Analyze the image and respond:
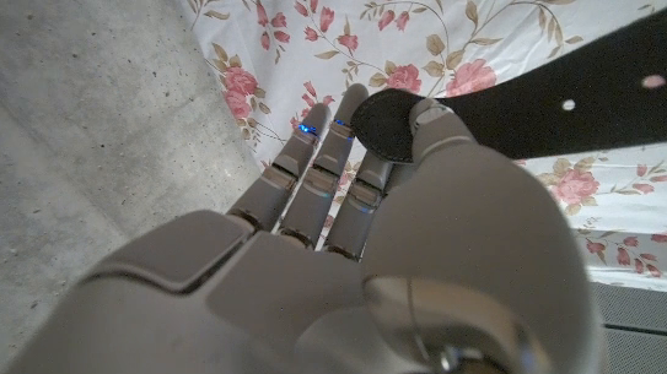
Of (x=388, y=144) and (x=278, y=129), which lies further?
(x=278, y=129)

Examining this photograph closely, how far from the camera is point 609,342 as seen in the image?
1030 millimetres

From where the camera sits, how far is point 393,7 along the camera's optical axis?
0.33 m

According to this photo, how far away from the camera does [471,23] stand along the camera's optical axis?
0.32 m

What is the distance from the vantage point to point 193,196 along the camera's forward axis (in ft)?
1.87

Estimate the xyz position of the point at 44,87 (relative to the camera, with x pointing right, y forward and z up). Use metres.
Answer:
(-0.341, 0.345, 0.109)

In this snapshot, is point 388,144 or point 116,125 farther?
point 116,125

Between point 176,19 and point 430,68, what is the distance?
462mm

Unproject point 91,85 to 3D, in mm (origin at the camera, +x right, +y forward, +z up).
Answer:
(-327, 391, 127)

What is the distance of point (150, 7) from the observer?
469 mm

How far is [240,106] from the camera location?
0.49 m

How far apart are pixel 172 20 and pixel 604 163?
0.72 m

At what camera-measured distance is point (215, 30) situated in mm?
417

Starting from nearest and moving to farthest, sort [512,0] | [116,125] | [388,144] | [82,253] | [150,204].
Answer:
[388,144] < [512,0] < [82,253] < [116,125] < [150,204]

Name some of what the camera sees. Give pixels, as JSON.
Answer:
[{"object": "belt", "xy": [588, 96]}]

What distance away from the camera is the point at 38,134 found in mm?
341

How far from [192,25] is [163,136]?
185 millimetres

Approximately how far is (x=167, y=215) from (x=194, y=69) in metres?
0.27
